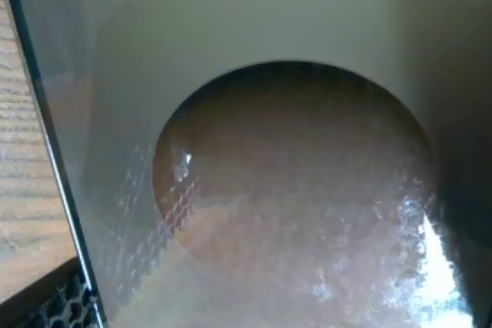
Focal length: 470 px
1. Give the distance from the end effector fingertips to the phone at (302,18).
Roughly 0.053m.
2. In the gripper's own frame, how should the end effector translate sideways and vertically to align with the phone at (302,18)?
0.002m to the right, 0.053m up.
